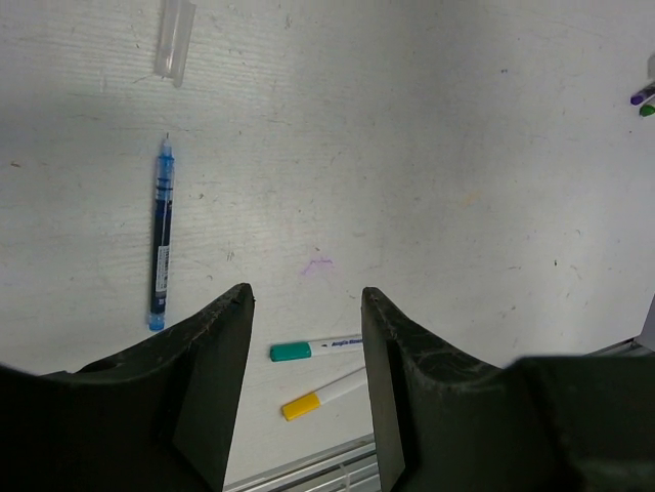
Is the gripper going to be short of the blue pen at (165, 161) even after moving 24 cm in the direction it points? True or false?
false

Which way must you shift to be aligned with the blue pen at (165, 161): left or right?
left

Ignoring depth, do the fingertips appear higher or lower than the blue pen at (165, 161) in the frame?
lower

